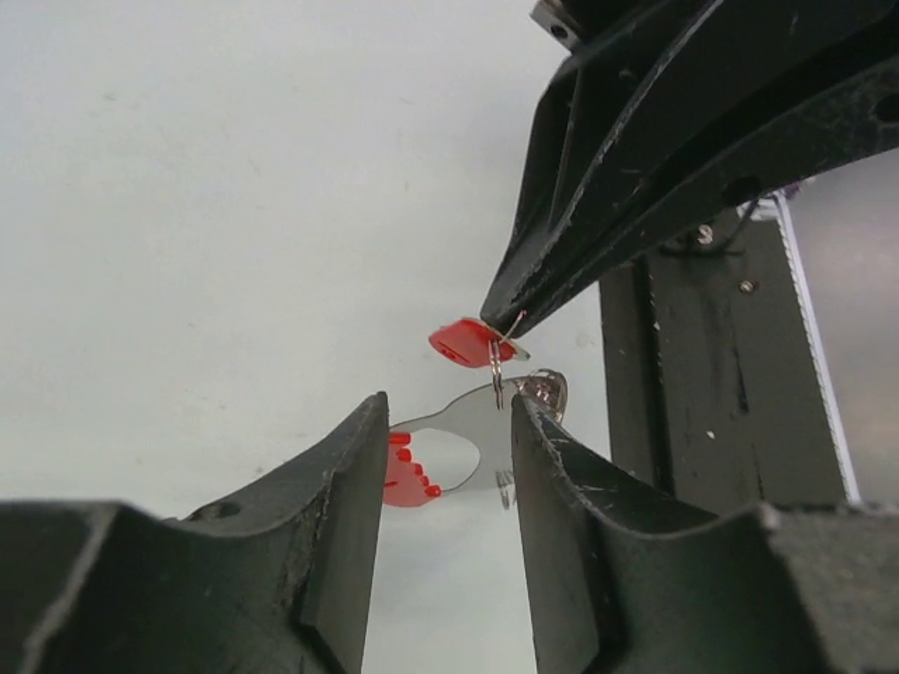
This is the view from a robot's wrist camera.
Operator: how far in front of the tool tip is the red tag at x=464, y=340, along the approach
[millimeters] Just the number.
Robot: 36
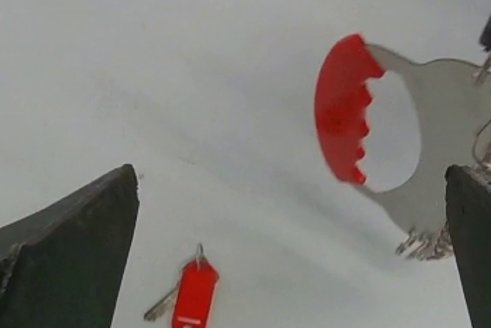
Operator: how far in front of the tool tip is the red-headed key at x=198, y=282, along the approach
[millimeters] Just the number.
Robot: 60
